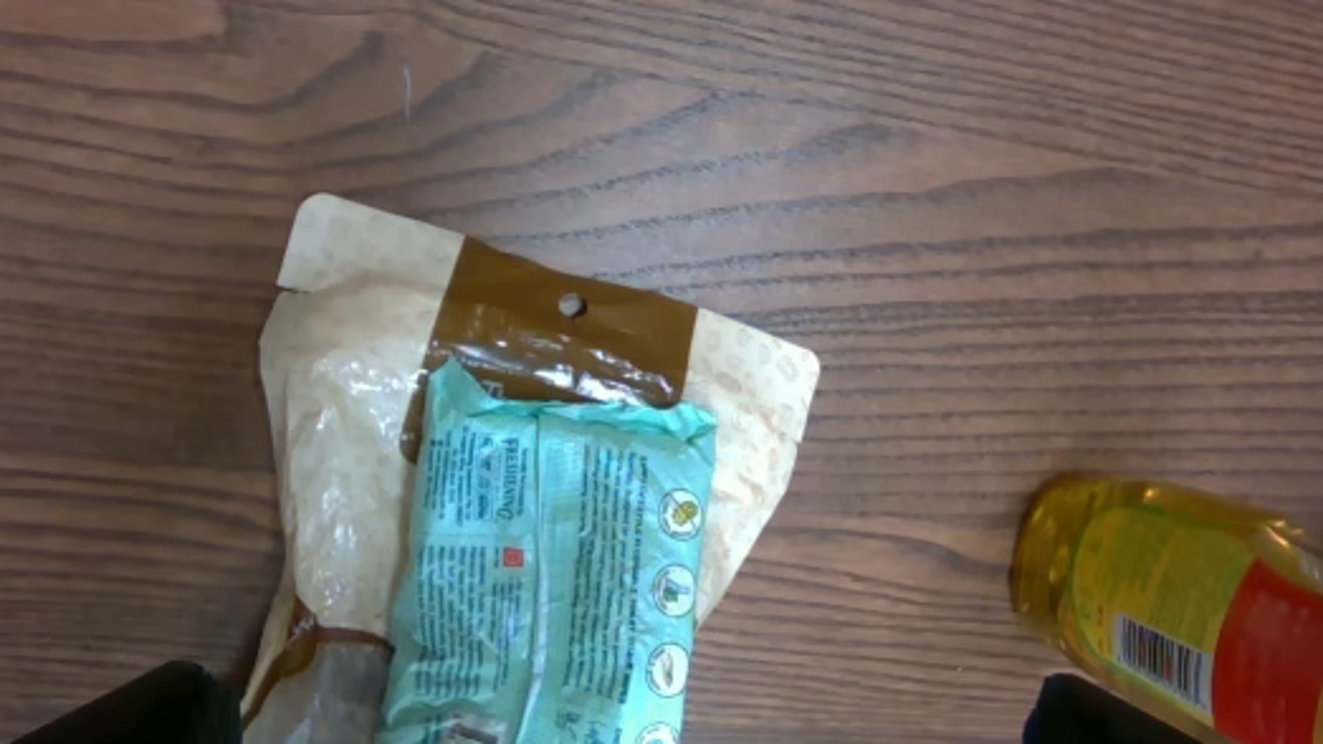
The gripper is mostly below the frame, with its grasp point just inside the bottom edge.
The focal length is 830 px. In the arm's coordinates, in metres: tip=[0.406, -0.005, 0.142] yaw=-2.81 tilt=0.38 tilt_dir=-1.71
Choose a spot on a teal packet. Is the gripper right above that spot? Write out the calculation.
Teal packet: at (557, 509)
Going straight down, the gripper lands at: (537, 507)
Error right in the image: about 0.005 m
Error up in the image: about -0.001 m
Image right, in the arm's axes = (cos(yaw), sin(yaw)) = (cos(-2.81), sin(-2.81)) = (-0.946, -0.326)
Image up, in the arm's axes = (-sin(yaw), cos(yaw)) = (0.326, -0.946)
Move = error right * image right + error up * image up = 0.005 * (-0.946, -0.326) + (-0.001) * (0.326, -0.946) = (-0.005, -0.001) m
Target = tip + move = (0.406, -0.005) + (-0.005, -0.001) = (0.401, -0.006) m
Length of the move = sqrt((-0.005)^2 + (-0.001)^2) = 0.005 m
Lined up (within 0.02 m)? 0.005 < 0.02, so yes
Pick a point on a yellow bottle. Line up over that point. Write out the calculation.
Yellow bottle: at (1182, 593)
Going straight down, the gripper lands at: (537, 507)
Error right in the image: about 0.174 m
Error up in the image: about -0.027 m
Image right, in the arm's axes = (cos(yaw), sin(yaw)) = (cos(-2.81), sin(-2.81)) = (-0.946, -0.326)
Image up, in the arm's axes = (-sin(yaw), cos(yaw)) = (0.326, -0.946)
Move = error right * image right + error up * image up = 0.174 * (-0.946, -0.326) + (-0.027) * (0.326, -0.946) = (-0.173, -0.031) m
Target = tip + move = (0.406, -0.005) + (-0.173, -0.031) = (0.233, -0.036) m
Length of the move = sqrt((-0.173)^2 + (-0.031)^2) = 0.176 m
Lined up before the move (within 0.02 m)? 0.176 >= 0.02, so no
